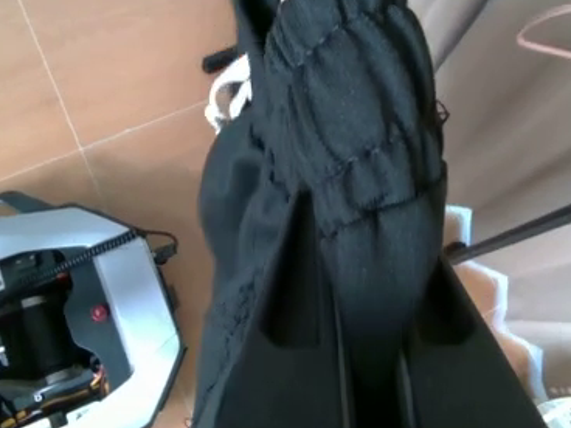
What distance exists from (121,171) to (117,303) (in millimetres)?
415

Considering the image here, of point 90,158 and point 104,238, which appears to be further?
point 90,158

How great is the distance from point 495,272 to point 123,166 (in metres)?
1.00

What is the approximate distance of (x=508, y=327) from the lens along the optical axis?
48.95 inches

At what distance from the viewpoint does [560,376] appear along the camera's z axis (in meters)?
1.15

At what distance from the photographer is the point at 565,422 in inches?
45.34

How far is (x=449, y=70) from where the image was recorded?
0.99 m

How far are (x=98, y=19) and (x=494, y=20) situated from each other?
101.1 centimetres

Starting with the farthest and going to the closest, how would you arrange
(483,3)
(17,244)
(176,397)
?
(176,397)
(17,244)
(483,3)

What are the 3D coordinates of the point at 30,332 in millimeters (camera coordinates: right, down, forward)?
(-484, 226, 972)

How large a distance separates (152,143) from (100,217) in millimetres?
351

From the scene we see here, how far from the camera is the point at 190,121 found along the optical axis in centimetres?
131.2

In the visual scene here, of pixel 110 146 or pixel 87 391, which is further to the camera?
pixel 110 146

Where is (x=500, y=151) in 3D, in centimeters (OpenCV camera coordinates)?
(42.9, -12.6, 96.9)

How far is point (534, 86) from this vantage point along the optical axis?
33.39 inches

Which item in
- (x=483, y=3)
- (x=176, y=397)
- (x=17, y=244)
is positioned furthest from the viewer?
(x=176, y=397)

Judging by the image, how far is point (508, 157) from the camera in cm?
98.1

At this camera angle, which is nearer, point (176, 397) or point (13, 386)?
point (13, 386)

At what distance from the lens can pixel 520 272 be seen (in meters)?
1.20

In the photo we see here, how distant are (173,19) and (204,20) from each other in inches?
3.27

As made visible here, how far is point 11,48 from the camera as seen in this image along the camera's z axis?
4.243ft

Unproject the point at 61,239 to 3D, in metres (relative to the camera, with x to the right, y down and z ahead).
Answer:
(-0.428, 0.049, 0.977)

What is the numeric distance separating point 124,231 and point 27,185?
0.41 m
